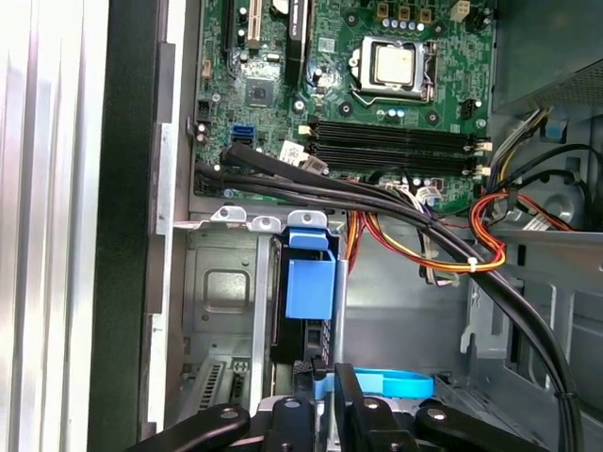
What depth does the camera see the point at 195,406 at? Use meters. Approximately 0.226 meters.
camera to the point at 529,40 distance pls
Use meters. Approximately 0.285 meters.
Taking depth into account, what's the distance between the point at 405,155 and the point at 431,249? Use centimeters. Approximately 8.5 centimeters.
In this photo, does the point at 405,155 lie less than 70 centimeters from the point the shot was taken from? Yes.
